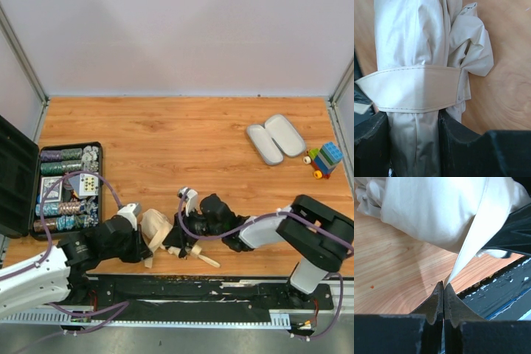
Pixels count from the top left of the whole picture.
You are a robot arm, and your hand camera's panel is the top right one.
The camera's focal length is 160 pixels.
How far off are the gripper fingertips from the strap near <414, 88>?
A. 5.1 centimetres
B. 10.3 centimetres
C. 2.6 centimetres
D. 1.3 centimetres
A
